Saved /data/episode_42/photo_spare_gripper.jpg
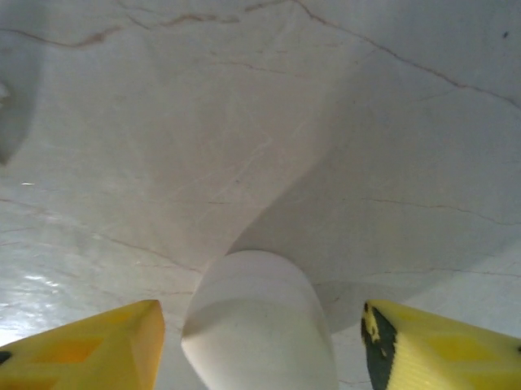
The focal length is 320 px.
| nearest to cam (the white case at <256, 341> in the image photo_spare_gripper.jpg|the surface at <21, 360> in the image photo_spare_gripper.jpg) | The surface at <21, 360> in the image photo_spare_gripper.jpg. |
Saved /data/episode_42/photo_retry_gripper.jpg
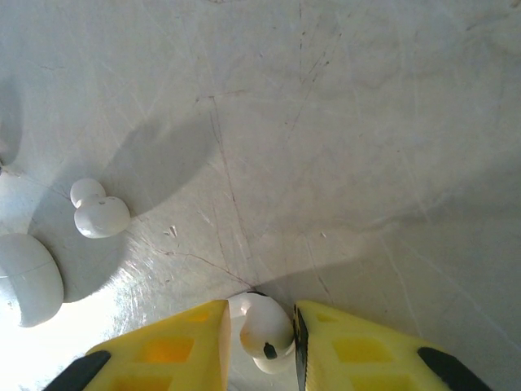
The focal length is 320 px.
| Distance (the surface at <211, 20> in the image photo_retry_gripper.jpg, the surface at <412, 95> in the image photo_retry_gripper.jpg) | 5.4cm. |
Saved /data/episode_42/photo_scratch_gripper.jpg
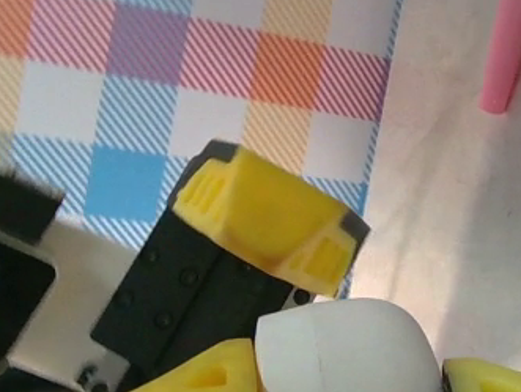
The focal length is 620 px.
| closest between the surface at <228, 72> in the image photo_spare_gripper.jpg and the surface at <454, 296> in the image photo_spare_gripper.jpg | The surface at <228, 72> in the image photo_spare_gripper.jpg. |
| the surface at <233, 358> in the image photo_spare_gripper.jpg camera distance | 8.9cm. |
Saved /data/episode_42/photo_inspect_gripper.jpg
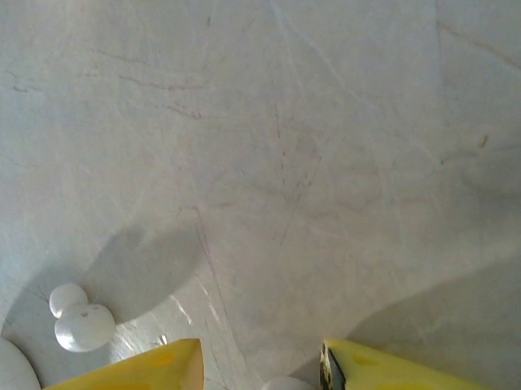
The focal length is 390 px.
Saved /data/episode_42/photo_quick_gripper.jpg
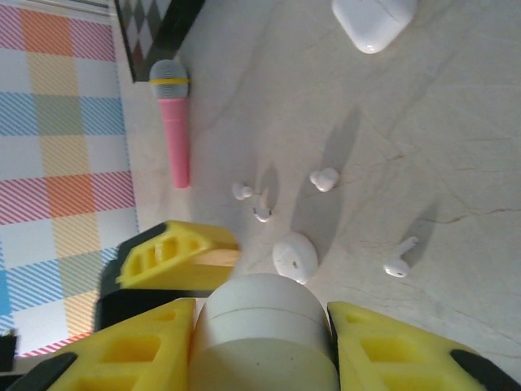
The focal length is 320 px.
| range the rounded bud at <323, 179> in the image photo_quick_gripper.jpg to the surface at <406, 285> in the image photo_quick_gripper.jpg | 10.0cm. |
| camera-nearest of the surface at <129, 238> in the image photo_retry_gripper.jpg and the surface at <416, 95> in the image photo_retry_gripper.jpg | The surface at <416, 95> in the image photo_retry_gripper.jpg. |
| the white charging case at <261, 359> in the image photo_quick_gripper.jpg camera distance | 6.8cm. |
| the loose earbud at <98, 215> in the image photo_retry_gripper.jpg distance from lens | 11.2cm. |
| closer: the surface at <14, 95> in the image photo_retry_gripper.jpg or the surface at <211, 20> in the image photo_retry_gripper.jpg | The surface at <211, 20> in the image photo_retry_gripper.jpg. |
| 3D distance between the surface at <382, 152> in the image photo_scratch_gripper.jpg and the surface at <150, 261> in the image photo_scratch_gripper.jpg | 56.3cm. |
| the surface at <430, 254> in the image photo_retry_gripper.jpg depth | 7.1cm. |
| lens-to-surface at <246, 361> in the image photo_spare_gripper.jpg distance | 8.9cm. |
